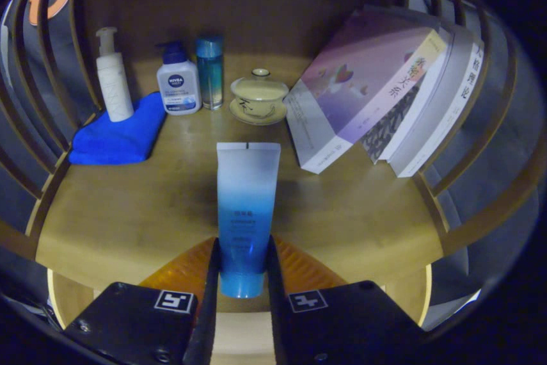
Question: How much distance separates the camera from the tube? Use cm.
Answer: 11.6 centimetres

Question: Planning a pinch grasp on the tube: how wide is it? Use cm.
Answer: 3.2 centimetres

